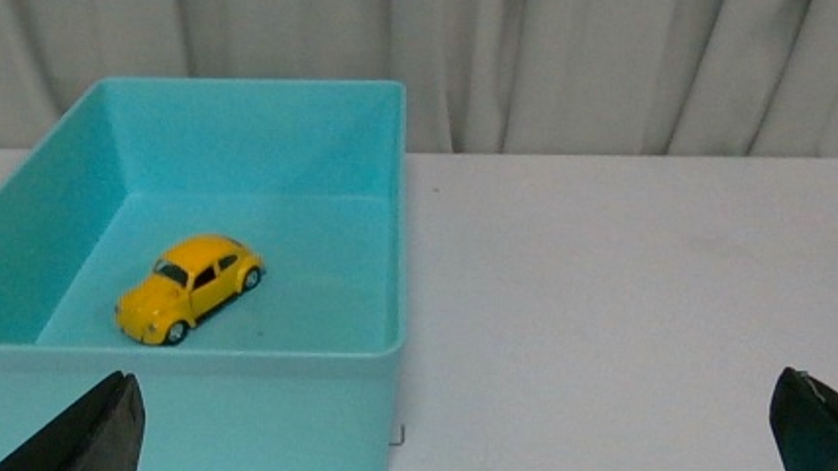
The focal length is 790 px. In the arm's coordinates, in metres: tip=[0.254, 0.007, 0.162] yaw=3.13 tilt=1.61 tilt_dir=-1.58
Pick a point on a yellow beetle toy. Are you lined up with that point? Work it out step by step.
Yellow beetle toy: at (189, 287)
Where the gripper would land if it went straight down: below the picture
Error right in the picture ≈ -0.117 m
Error up in the picture ≈ 0.320 m
Picture right, in the arm's axes = (cos(yaw), sin(yaw)) = (cos(3.13), sin(3.13)) = (-1.000, 0.012)
Picture up, in the arm's axes = (-sin(yaw), cos(yaw)) = (-0.012, -1.000)
Move = error right × picture right + error up × picture up = -0.117 × (-1.000, 0.012) + 0.320 × (-0.012, -1.000) = (0.113, -0.321) m
New position = tip + move = (0.254, 0.007) + (0.113, -0.321) = (0.367, -0.314) m
Length of the move = √(0.113² + (-0.321)²) = 0.340 m
Lined up (within 0.02 m)? 0.340 ≥ 0.02, so no
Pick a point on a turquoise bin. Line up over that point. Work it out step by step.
Turquoise bin: at (261, 422)
Where the gripper would land if it went straight down: below the picture
Error right in the picture ≈ -0.055 m
Error up in the picture ≈ 0.190 m
Picture right, in the arm's axes = (cos(yaw), sin(yaw)) = (cos(3.13), sin(3.13)) = (-1.000, 0.012)
Picture up, in the arm's axes = (-sin(yaw), cos(yaw)) = (-0.012, -1.000)
Move = error right × picture right + error up × picture up = -0.055 × (-1.000, 0.012) + 0.190 × (-0.012, -1.000) = (0.053, -0.191) m
New position = tip + move = (0.254, 0.007) + (0.053, -0.191) = (0.307, -0.184) m
Length of the move = √(0.053² + (-0.191)²) = 0.198 m
Lined up to begin with (within 0.02 m)? 0.198 ≥ 0.02, so no
